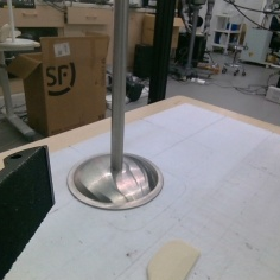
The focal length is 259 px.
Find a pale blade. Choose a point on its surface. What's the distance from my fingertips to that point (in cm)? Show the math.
Where the fingertips would meet: at (171, 159), depth ≈ 11.4 cm
Pale blade: at (171, 263), depth ≈ 28.2 cm
Forward = object depth − fingertip depth = 28.2 − 11.4 = 16.8 cm
Right of the fingertips ≈ 1.4 cm
Down from the fingertips ≈ 12.6 cm
Straight-line distance = √(forward² + right² + down²) = √(16.8² + 1.4² + 12.6²) = 21.0 cm
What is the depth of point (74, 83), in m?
1.854
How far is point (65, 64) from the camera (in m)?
1.737
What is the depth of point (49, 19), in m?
2.629
